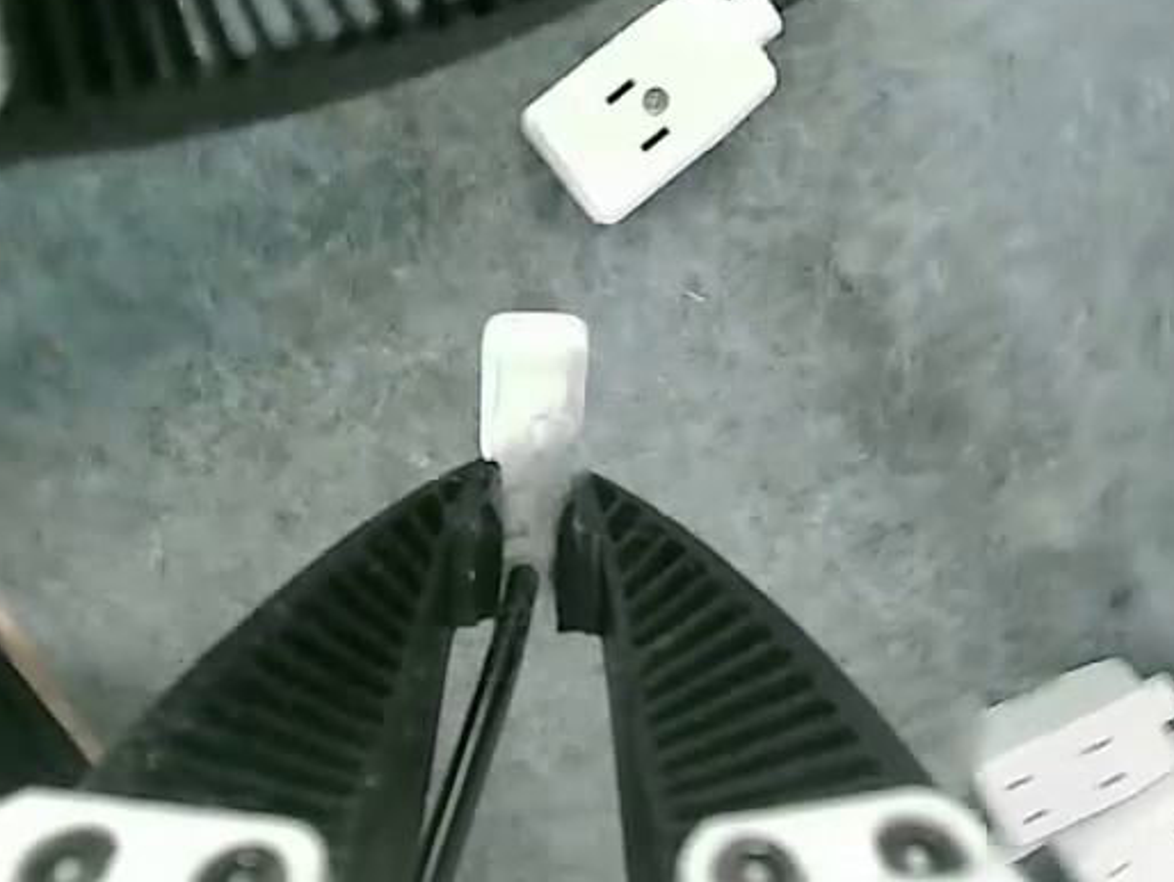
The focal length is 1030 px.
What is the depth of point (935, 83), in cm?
23.2
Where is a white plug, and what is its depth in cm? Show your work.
Pixel: (684, 71)
Opposite edges: (558, 175), (773, 5)
Size in the image = sqrt((773 - 558)^2 + (175 - 5)^2) = 274 px
True size: about 5.7 cm
Distance from the camera = focal length * true size / size in the image = 1030 * 5.7 / 274 = 21.4 cm
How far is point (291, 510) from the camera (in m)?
0.250
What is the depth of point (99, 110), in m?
0.071
